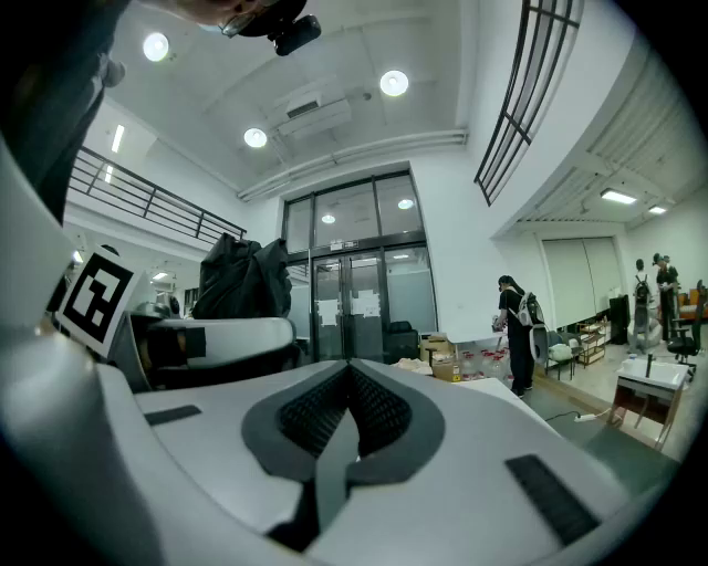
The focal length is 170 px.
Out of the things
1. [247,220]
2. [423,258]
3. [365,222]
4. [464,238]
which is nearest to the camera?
[464,238]

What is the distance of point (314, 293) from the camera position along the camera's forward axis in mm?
3623

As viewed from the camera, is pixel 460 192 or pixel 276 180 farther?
pixel 276 180

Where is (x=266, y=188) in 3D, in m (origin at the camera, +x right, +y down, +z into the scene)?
(-2.362, -2.465, 3.920)

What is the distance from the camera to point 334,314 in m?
3.40

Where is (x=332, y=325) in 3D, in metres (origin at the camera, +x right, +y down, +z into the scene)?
(-0.426, 0.972, 3.378)

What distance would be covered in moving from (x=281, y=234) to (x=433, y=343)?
4202 mm

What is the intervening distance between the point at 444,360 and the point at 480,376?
24.46 inches

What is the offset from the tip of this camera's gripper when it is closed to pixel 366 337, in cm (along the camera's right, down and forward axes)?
(27.6, 109.8, 303.9)

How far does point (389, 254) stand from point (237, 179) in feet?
15.48

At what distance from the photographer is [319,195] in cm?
412.6

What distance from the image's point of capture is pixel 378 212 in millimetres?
3501

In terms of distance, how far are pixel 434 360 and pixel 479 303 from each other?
4.279ft

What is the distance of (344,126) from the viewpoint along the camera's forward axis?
10.407ft

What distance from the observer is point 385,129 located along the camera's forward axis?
3170mm

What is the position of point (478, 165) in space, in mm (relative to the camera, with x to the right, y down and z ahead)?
(2616, -2373, 2584)

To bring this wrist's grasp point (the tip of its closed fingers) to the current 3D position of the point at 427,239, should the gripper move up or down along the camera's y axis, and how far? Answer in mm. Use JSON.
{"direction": "up", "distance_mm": 800}

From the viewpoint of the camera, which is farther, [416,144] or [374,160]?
[374,160]

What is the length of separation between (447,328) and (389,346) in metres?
1.07

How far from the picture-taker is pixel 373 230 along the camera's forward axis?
3.49m

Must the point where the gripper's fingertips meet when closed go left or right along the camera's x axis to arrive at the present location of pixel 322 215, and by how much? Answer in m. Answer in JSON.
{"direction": "left", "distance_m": 0.755}

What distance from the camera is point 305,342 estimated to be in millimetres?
3515

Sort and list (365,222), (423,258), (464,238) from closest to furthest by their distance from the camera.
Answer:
(464,238) → (423,258) → (365,222)

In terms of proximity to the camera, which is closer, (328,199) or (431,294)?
(431,294)

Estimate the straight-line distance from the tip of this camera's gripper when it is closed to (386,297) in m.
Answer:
3.13

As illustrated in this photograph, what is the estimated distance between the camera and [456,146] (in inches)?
113.40

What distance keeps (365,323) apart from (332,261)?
1.50 meters
